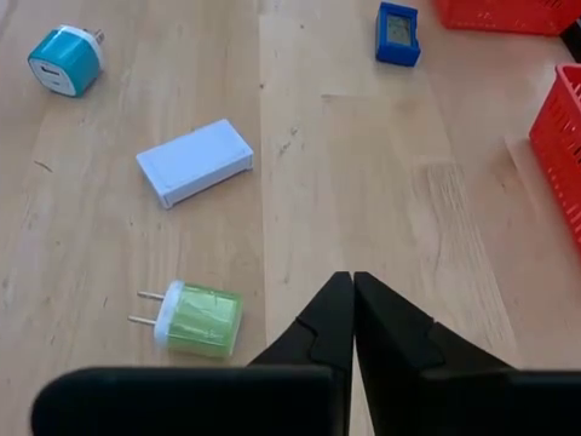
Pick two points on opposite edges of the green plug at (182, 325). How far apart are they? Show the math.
Real span ≈ 3.0 cm
Endpoints: (177, 349), (193, 285)
Span in the image = sqrt((193 - 177)^2 + (349 - 285)^2) = 66 px
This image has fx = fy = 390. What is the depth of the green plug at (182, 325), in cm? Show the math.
Distance from the camera = focal length * real span / span in the image = 390 * 3.0 / 66 = 17.7 cm
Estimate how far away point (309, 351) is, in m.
0.06
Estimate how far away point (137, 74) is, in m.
0.29
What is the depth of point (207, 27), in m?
0.32
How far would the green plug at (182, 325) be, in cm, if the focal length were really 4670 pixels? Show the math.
Distance from the camera = focal length * real span / span in the image = 4670 * 3.0 / 66 = 212.3 cm
